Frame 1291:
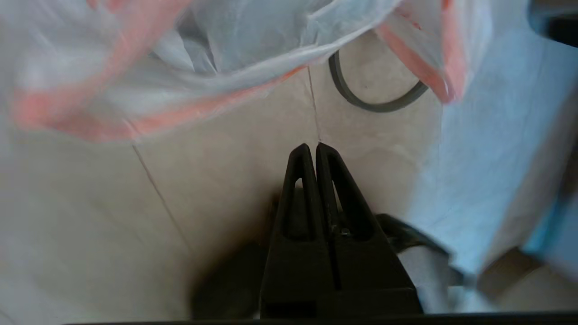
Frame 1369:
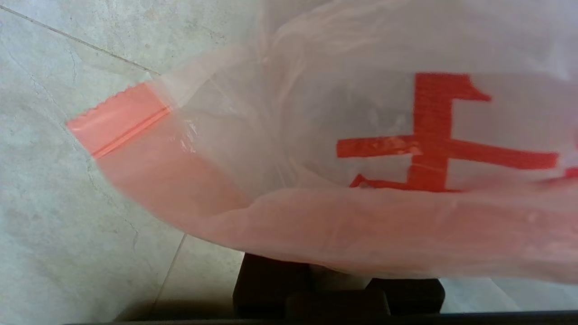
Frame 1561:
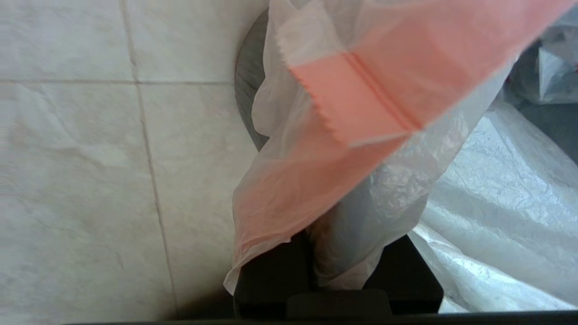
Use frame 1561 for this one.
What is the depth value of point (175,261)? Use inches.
around 19.1 inches

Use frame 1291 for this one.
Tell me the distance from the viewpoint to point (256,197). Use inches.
around 23.6 inches

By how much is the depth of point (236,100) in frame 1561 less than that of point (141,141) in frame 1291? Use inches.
3.8 inches

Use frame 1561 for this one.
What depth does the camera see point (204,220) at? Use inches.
around 18.0 inches

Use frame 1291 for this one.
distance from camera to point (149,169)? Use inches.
around 19.0 inches

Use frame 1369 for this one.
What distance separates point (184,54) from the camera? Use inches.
around 12.1 inches

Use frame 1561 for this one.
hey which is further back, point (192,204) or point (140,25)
point (192,204)

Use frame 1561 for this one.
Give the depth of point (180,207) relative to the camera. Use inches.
around 16.9 inches

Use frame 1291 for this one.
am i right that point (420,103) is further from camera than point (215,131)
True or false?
true

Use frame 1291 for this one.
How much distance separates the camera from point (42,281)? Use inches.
around 19.6 inches

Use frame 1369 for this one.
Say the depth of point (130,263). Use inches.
around 19.8 inches

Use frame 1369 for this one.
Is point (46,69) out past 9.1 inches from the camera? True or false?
true

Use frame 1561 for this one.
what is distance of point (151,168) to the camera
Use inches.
around 14.9 inches

